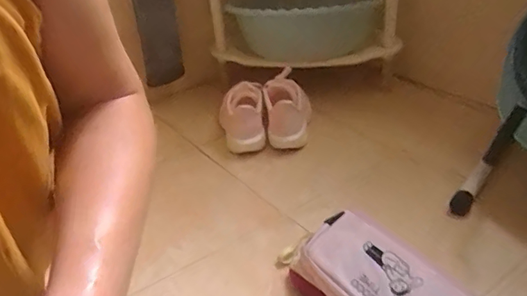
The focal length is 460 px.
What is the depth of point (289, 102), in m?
0.905
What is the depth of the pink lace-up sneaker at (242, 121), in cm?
94.5
